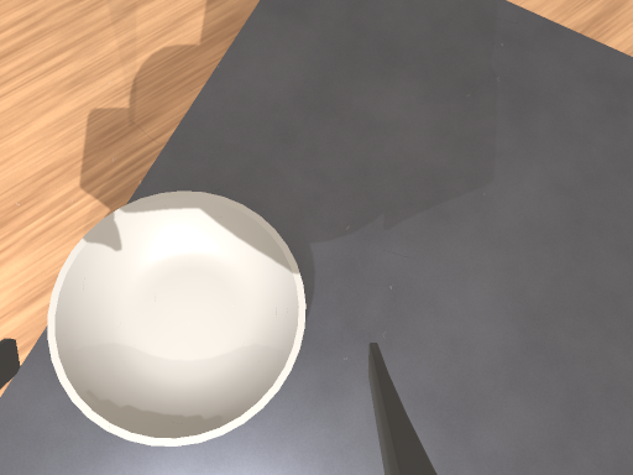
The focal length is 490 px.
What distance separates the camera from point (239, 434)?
21.5 cm

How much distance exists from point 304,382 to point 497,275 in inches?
4.28

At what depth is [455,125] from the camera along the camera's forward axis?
0.26 m

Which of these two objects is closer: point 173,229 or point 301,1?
point 173,229

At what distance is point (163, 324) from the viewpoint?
8.73 inches

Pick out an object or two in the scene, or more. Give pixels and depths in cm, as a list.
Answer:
- bowl (176, 318): 22.3 cm

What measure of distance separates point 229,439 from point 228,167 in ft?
0.43

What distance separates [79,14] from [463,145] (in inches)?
8.75

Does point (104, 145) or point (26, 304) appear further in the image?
point (104, 145)

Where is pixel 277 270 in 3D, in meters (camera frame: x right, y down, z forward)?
(-0.018, 0.015, 0.219)

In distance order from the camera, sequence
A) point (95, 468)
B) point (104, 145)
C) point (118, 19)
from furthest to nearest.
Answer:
point (118, 19) → point (104, 145) → point (95, 468)

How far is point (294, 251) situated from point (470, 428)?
11.5 cm

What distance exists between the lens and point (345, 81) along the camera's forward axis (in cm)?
26.6

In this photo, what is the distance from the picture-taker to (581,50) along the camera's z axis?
0.28 m

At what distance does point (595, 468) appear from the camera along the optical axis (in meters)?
0.22

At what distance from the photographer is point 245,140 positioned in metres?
0.25

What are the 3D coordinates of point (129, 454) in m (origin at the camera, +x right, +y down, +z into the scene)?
(-0.081, 0.094, 0.210)

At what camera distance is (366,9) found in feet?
0.92
